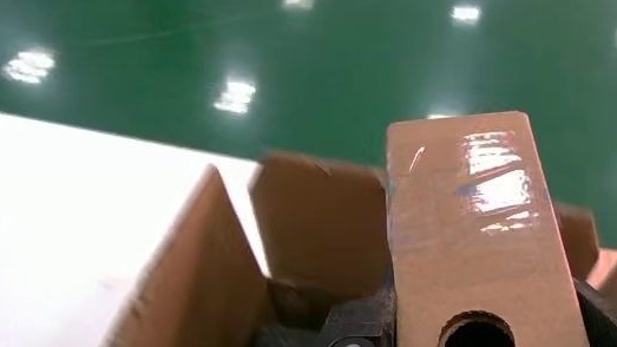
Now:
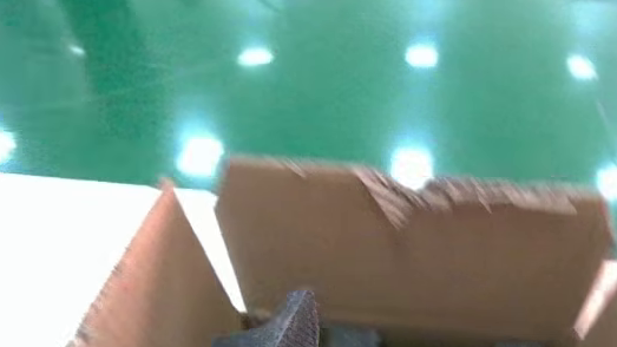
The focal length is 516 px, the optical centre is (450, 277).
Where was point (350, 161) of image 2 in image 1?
[383, 124]
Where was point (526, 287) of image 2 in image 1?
hidden
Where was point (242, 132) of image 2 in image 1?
[280, 82]
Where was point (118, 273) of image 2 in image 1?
[171, 247]
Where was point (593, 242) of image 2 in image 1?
[603, 243]
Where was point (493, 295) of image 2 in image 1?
hidden
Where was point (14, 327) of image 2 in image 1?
[70, 260]
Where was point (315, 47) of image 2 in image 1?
out of view
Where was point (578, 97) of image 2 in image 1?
out of view
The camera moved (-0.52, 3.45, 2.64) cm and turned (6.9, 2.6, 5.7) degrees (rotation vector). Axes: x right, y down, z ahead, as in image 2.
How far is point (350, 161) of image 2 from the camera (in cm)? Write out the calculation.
Match in image 1: (383, 124)
Lens distortion: small
With the camera's turn undone = (383, 124) rotated by (-6.9, -2.6, -5.7) degrees = (350, 197)
Shift in y = 197 - 161 = 36 px
Pixels from centre = 197 - 277 = -80 px
Depth = (focal length * move down - pixels from centre * move ahead) / shift = (516 * 3.45 - (-80) * 2.64) / 36 = (1780.2 - (-211.2)) / 36 = 1991.4 / 36 = 55.3 cm
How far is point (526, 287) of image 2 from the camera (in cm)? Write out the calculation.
Match in image 1: hidden, so can't triangulate
Depth: about 39.2 cm
